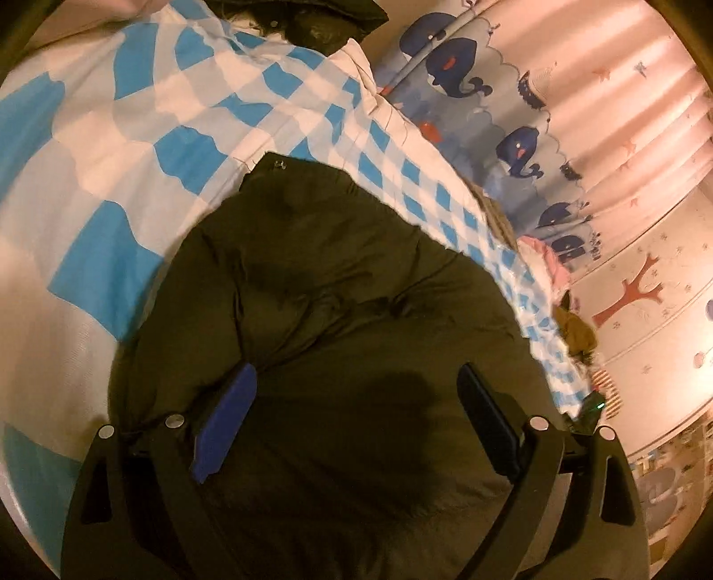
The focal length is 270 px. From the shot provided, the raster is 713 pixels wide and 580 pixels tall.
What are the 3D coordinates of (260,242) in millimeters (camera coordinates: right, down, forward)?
(-49, -25, 135)

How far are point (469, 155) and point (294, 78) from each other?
77.6cm

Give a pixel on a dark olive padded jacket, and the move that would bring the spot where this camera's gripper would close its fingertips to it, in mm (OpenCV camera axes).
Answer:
(339, 286), offset (-8, -38, 13)

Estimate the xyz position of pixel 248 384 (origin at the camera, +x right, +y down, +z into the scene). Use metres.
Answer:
(-0.042, 0.037, 0.100)

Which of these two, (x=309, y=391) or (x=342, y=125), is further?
(x=342, y=125)

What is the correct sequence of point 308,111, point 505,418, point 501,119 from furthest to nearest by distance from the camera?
point 501,119 > point 308,111 > point 505,418

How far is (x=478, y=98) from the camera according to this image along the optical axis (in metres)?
0.691

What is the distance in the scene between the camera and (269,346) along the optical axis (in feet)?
0.393

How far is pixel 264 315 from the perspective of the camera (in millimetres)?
121

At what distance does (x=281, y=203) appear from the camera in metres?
0.154

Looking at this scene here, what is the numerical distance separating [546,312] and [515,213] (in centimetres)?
46.3

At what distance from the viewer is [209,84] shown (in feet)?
0.614

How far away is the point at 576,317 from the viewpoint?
46.79 inches

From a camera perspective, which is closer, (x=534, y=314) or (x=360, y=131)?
(x=360, y=131)

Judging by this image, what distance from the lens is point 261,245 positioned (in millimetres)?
135

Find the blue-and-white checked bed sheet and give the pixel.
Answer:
[103,147]

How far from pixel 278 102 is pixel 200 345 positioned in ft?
0.972

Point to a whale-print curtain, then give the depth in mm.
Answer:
[468, 80], 656 mm

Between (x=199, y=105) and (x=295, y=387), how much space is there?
244 mm

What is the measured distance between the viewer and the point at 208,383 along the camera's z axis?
0.301ft
